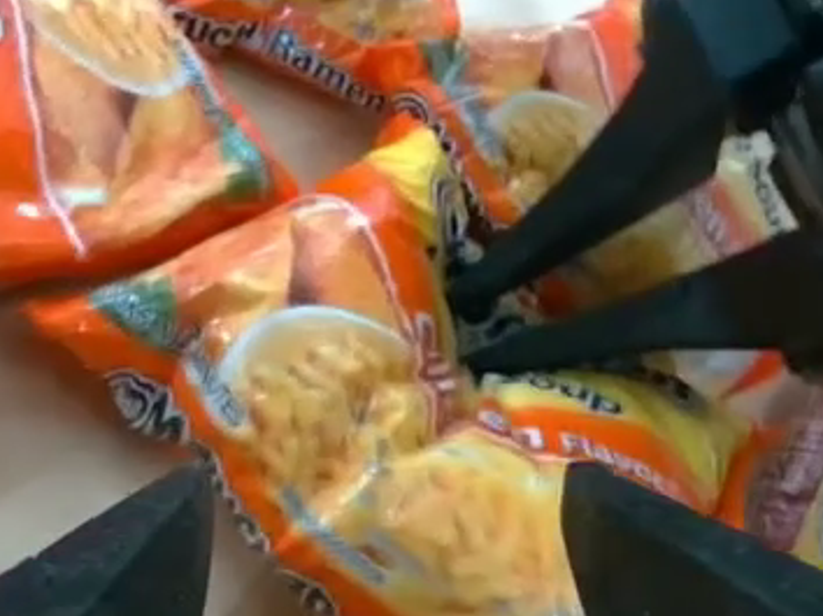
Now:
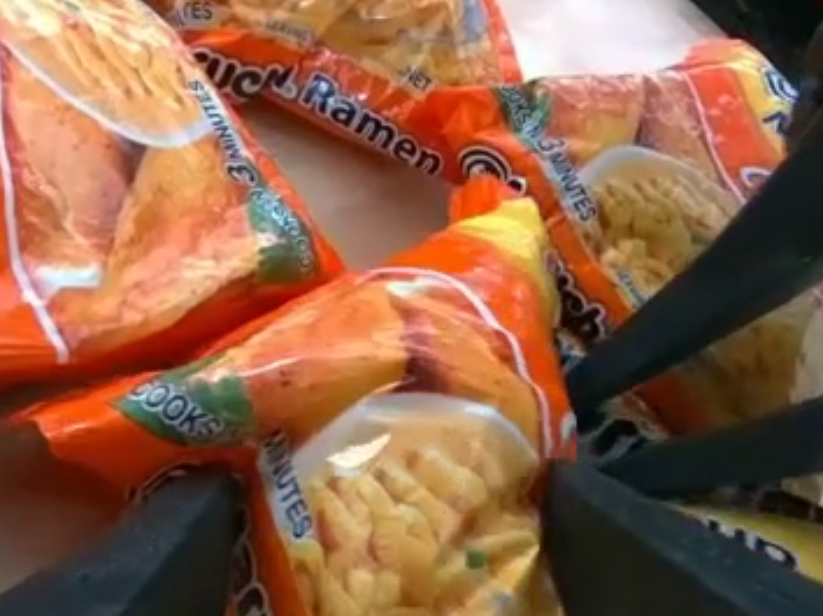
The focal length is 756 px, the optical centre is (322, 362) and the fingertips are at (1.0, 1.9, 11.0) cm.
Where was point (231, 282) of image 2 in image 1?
[205, 200]
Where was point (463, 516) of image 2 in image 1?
[353, 390]
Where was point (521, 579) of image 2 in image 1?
[399, 426]
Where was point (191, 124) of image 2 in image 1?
[173, 76]
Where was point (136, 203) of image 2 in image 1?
[131, 140]
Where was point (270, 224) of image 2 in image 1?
[237, 156]
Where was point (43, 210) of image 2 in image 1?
[63, 146]
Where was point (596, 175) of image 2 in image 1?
[502, 118]
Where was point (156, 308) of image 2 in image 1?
[148, 219]
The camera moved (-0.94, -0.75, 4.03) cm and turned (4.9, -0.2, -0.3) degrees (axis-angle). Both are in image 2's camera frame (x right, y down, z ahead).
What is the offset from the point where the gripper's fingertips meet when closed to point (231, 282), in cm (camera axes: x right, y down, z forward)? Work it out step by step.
Same point in image 1: (205, 200)
Lens distortion: small
Corrected for the turn = (205, 200) rotated by (-4.9, 0.2, 0.3) degrees = (210, 266)
Parallax in x = 210 − 231 = -21 px
Pixels from centre = 210 − 322 = -112 px
Depth = (focal length × move right − pixels from centre × move ahead) ÷ parallax = (756 × (-0.94) − (-112) × 4.03) ÷ (-21) = (-710.64 − (-451.36)) ÷ (-21) = -259.28 ÷ (-21) = 12.3 cm
Right of the camera = (x − centre x) × depth ÷ focal length = (231 − 322) × 12.3 ÷ 756 = -1.5 cm
Down from the camera = (y − centre y) × depth ÷ focal length = (282 − 362) × 12.3 ÷ 756 = -1.3 cm
From the fingertips = (right, down, depth) − fingertips = (-1.5, -1.3, 12.3) − (1.0, 1.9, 11.0) = (-2.5, -3.2, 1.3) cm
Would the fingertips close on that exact spot? no
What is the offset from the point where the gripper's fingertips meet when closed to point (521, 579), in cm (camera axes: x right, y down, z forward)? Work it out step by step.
Same point in image 1: (399, 426)
Lens distortion: small
Corrected for the turn = (399, 426) rotated by (-4.9, 0.2, 0.3) degrees = (402, 492)
Parallax in x = 402 − 521 = -119 px
Pixels from centre = 402 − 322 = 80 px
Depth = (focal length × move right − pixels from centre × move ahead) ÷ parallax = (756 × (-0.94) − 80 × 4.03) ÷ (-119) = (-710.64 − 322.4) ÷ (-119) = -1033.04 ÷ (-119) = 8.7 cm
Right of the camera = (x − centre x) × depth ÷ focal length = (521 − 322) × 8.7 ÷ 756 = 2.3 cm
Down from the camera = (y − centre y) × depth ÷ focal length = (579 − 362) × 8.7 ÷ 756 = 2.5 cm
From the fingertips = (right, down, depth) − fingertips = (2.3, 2.5, 8.7) − (1.0, 1.9, 11.0) = (1.3, 0.6, -2.3) cm
Would the fingertips close on that exact spot? yes
